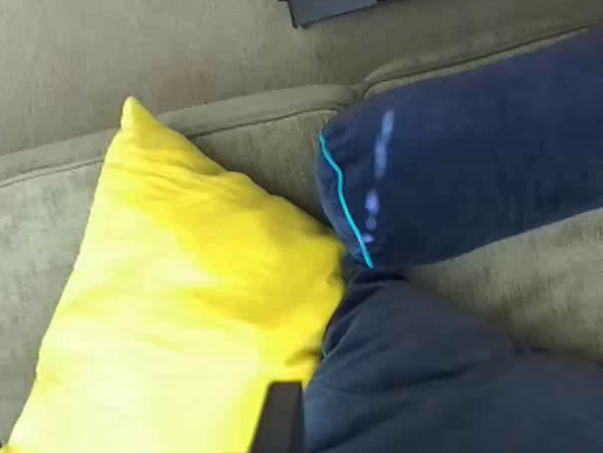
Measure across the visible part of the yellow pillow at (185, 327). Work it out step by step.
Actual span ~ 28.4 cm
Opposite edges: (67, 284), (310, 374)
Apparent span = sqrt((310 - 67)**2 + (374 - 284)**2) = 259 px
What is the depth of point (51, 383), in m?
0.800
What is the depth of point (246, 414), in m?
0.742
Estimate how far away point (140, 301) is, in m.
0.749
